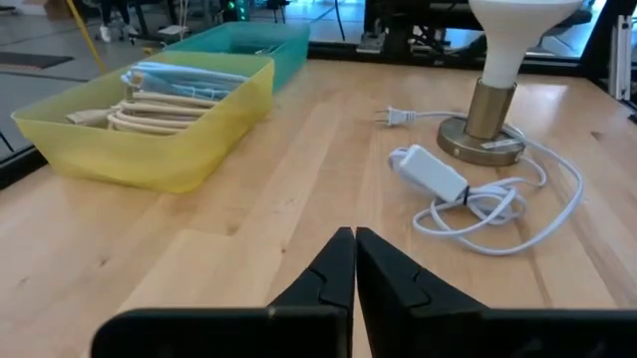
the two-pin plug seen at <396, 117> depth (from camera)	442 mm
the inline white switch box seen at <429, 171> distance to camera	282 mm
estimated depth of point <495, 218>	274 mm
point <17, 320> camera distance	210 mm
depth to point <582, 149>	372 mm
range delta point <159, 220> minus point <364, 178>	-48 mm
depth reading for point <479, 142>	366 mm
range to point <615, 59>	531 mm
